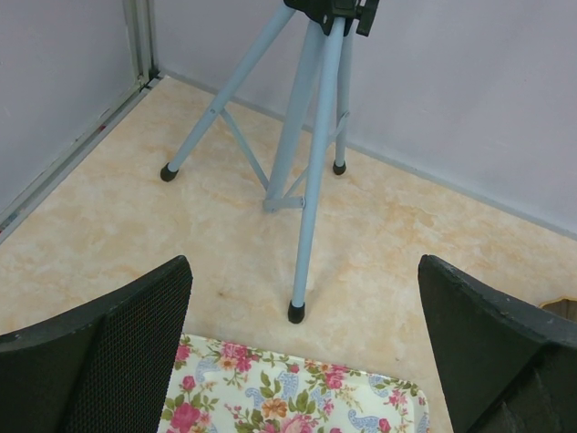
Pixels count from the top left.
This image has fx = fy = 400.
* **forward gap from the jaw tips along the gripper's axis to the floral tray at (248, 389) (centimeters):** 3.9
* **the light blue tripod at (334, 45) horizontal offset from tool tip (centimeters; count right as positive):** 2.1
* **the light blue tripod at (334, 45) forward offset from the jaw tips along the gripper's axis (centimeters):** 19.9
* **the floral tray at (248, 389) left or right of hand:** left
